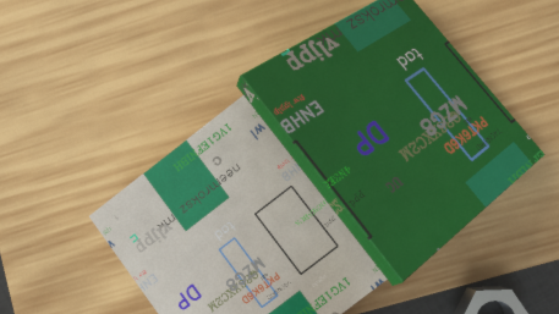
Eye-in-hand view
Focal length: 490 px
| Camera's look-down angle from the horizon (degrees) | 80 |
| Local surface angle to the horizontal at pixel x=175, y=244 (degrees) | 0 |
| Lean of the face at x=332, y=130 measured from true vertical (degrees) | 65 |
